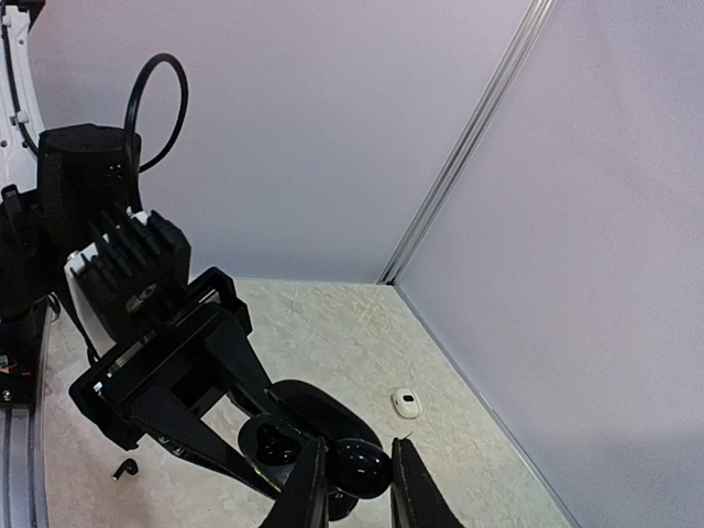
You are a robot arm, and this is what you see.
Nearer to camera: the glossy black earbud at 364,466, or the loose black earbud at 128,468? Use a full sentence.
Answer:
Depth-wise, of the glossy black earbud at 364,466 and the loose black earbud at 128,468, the nearer is the glossy black earbud.
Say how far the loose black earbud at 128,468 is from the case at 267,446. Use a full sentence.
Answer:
The loose black earbud at 128,468 and the case at 267,446 sit about 312 millimeters from each other.
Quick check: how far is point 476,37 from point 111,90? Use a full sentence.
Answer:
Between point 476,37 and point 111,90, the distance is 651 millimeters.
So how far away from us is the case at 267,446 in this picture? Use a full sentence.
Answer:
The photo places the case at 267,446 at a depth of 129 millimeters.
